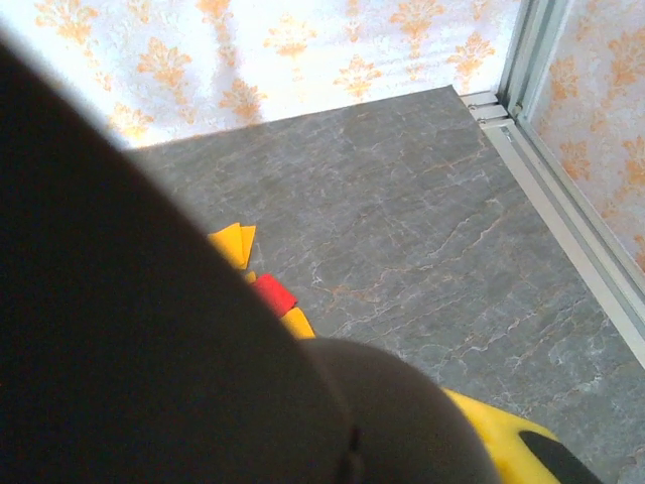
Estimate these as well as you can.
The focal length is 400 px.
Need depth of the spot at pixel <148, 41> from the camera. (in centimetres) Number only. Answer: 41.1
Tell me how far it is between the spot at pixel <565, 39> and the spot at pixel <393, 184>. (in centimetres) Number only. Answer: 24.8
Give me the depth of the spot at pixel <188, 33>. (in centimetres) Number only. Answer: 41.1
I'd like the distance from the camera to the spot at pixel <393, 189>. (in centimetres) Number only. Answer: 41.6
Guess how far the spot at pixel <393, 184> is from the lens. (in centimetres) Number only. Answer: 41.9
